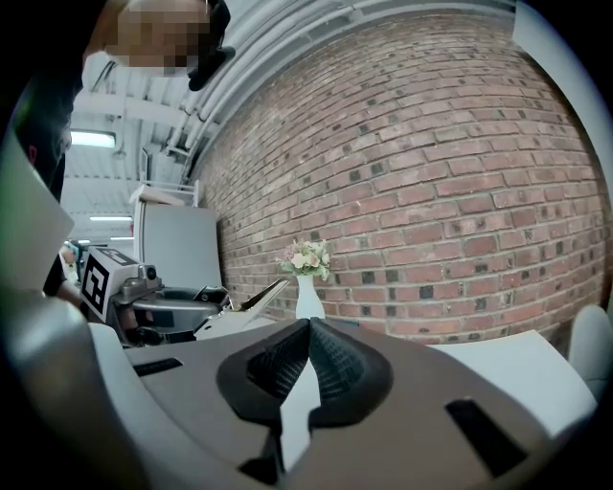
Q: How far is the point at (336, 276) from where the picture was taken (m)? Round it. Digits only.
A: 0.54
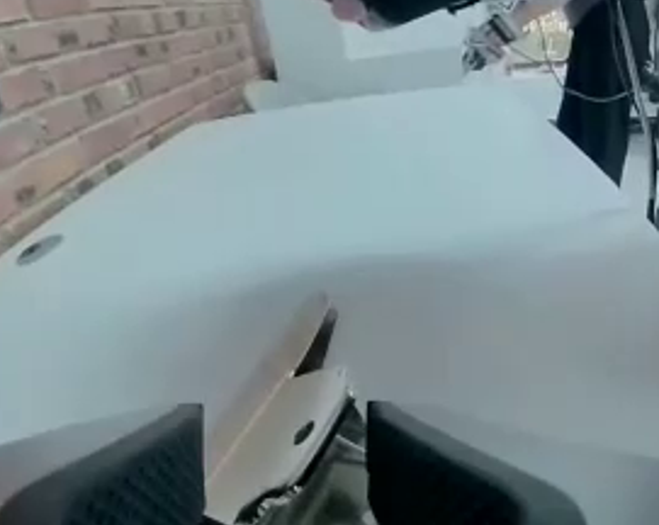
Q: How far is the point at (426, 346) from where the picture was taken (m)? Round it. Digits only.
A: 0.17
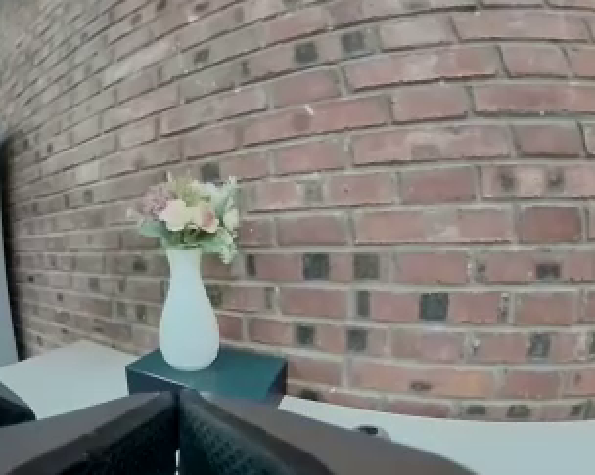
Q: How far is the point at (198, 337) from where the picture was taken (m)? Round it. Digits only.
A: 0.45
